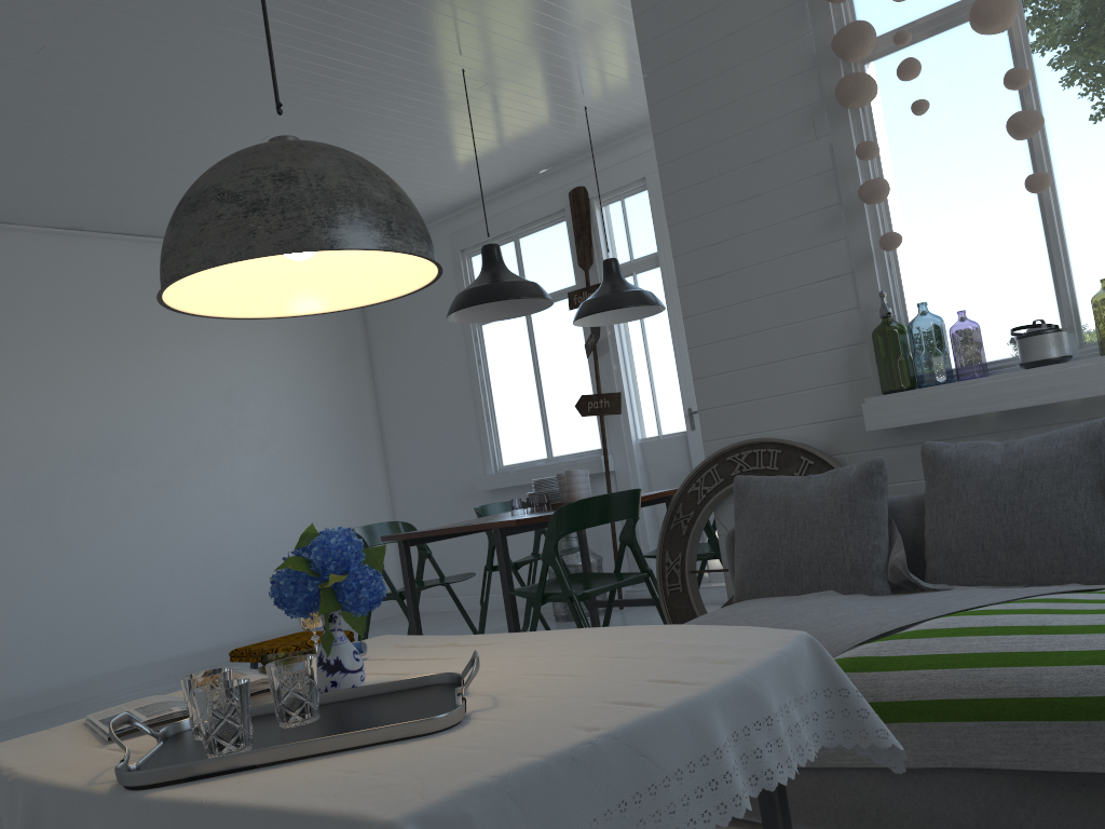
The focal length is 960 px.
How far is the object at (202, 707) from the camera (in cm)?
179.7
